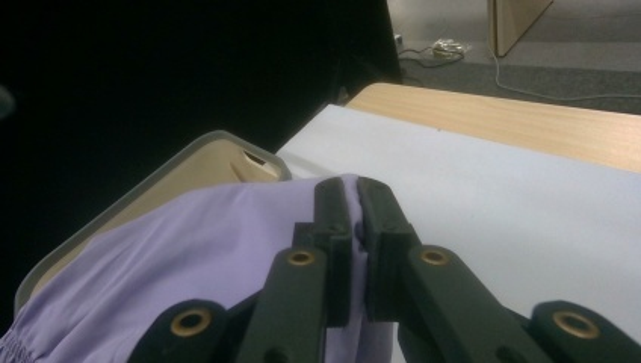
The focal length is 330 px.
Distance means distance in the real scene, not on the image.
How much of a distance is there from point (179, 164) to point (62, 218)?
0.63 meters

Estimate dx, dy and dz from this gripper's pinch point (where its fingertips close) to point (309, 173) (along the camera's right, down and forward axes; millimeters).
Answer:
(-23, -17, 321)

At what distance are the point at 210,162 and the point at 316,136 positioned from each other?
0.501 ft

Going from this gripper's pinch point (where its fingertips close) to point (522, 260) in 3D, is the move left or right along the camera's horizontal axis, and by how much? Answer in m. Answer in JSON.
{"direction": "right", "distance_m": 0.149}

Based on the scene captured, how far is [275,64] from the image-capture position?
112.1cm

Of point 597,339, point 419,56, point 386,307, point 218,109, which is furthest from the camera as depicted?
point 419,56

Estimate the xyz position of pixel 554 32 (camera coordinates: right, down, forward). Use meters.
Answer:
(1.094, -0.696, 1.524)

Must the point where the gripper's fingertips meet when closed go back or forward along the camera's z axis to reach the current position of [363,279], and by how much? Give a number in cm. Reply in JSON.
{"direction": "back", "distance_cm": 2.9}

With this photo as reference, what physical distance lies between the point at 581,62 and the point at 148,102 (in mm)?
1603

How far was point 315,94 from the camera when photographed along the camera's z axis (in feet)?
4.49

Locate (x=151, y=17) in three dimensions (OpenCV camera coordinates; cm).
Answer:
(-41.3, -40.3, 80.3)

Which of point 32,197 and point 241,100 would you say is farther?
point 241,100

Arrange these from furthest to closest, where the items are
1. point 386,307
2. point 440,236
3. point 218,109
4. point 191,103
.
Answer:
1. point 218,109
2. point 191,103
3. point 440,236
4. point 386,307

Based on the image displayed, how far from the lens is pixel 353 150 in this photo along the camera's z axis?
0.43 metres

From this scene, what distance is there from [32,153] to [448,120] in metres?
0.87

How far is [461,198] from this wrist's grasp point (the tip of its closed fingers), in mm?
240

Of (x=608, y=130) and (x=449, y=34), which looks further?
(x=449, y=34)

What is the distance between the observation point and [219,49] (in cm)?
95.2

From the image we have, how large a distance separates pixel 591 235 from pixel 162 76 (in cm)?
93.3

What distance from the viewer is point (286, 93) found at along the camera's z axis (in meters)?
1.23

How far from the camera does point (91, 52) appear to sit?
2.433 ft

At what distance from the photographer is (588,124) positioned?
34.1 cm

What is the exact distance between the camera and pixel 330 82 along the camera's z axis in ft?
4.68

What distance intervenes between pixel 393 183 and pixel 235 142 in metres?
0.19

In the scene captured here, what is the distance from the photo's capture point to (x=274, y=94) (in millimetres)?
1172

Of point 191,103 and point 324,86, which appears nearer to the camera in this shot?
point 191,103

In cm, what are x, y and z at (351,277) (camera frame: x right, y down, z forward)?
(0.8, 2.4, 8.1)
